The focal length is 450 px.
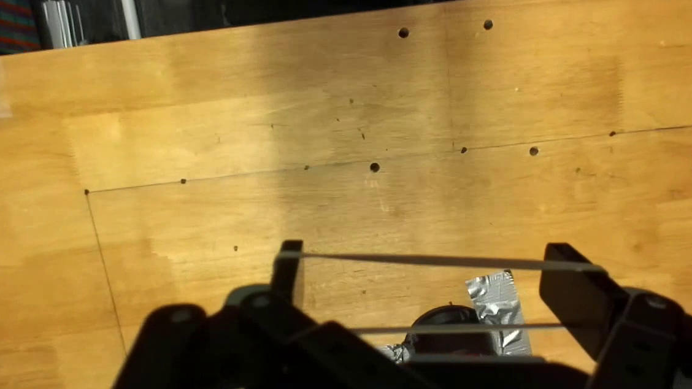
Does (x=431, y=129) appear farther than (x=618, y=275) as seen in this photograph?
No

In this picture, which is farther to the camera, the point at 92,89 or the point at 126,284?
the point at 126,284

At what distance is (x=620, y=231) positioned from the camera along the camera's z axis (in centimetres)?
47.2

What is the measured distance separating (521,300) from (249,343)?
1.442 feet

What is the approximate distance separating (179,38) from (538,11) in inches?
13.57

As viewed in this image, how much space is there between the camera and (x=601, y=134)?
452 millimetres

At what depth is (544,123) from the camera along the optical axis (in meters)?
0.449

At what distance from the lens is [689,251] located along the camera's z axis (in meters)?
0.475

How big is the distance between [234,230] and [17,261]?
9.35 inches

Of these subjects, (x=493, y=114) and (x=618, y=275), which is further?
(x=618, y=275)

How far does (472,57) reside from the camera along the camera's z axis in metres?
0.437

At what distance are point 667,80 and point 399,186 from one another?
0.909ft

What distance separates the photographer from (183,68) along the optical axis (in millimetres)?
439

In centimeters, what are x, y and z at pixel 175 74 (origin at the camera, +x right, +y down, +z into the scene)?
(-16.8, -11.8, 44.1)

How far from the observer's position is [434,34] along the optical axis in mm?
433

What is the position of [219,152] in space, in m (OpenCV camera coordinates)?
(-0.129, -0.043, 0.455)

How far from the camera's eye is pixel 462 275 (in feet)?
1.573
